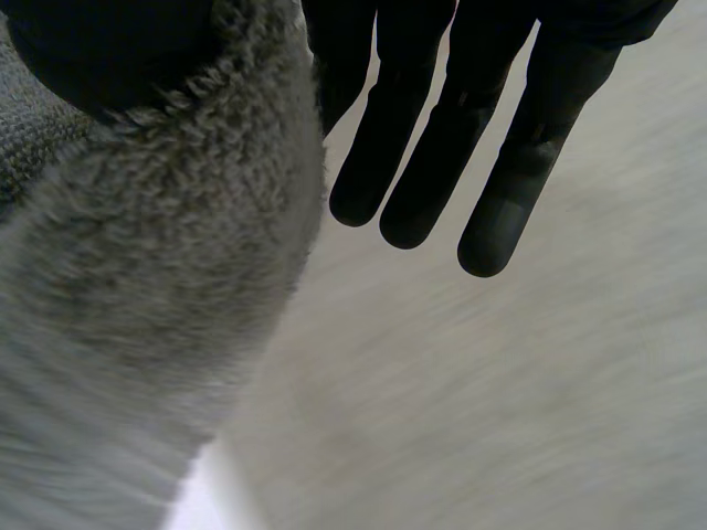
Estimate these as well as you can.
Depth to pixel <527, 176>, please. Report lengths in centimetres. Roughly is fine. Don't use digits.
eleven centimetres
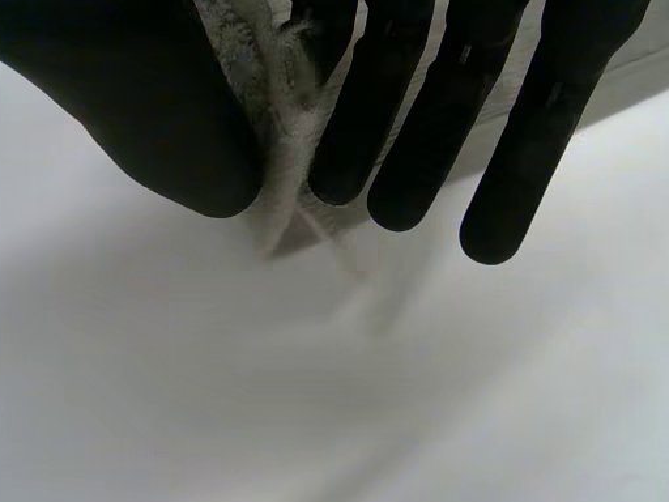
Depth to pixel <318, 234>, please. Report lengths in centimetres. Roughly is fine. Don't use digits.
twenty centimetres
